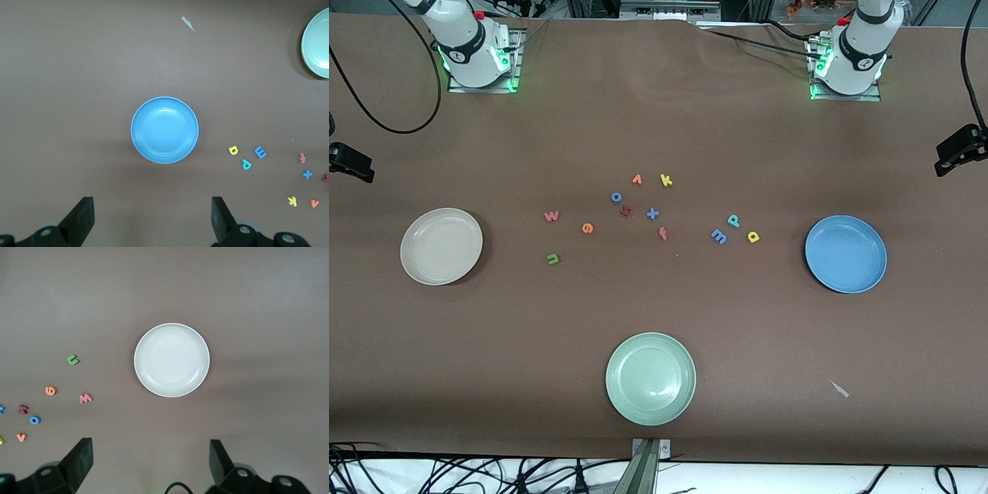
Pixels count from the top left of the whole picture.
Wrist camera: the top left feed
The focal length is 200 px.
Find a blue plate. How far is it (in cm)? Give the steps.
Position in the image: (164, 130)
Endpoints: (130, 130), (198, 130)
Apparent size = 198 - 130 = 68 px
True size: about 19.8 cm
Depth = focal length * true size / apparent size = 200 * 19.8 / 68 = 58.2 cm
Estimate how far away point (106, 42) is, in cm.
56.8
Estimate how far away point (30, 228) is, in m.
0.640
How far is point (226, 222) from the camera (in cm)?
11.4
